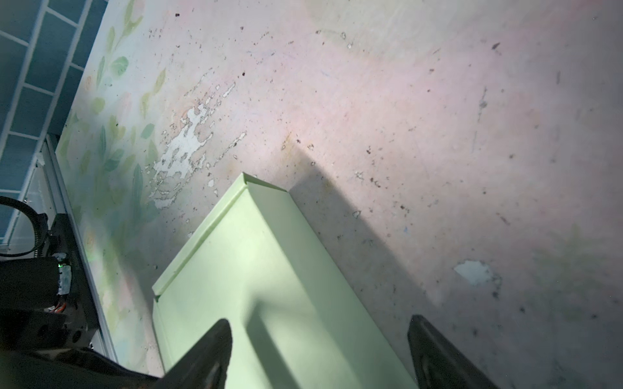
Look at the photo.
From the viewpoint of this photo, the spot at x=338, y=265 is 13.2cm away.
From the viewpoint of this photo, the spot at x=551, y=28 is 9.7cm away.
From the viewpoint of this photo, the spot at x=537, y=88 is 9.7cm away.
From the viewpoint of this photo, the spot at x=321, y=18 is 15.3cm away.
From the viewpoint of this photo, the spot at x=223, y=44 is 20.1cm away.
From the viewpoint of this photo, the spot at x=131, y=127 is 27.1cm away.
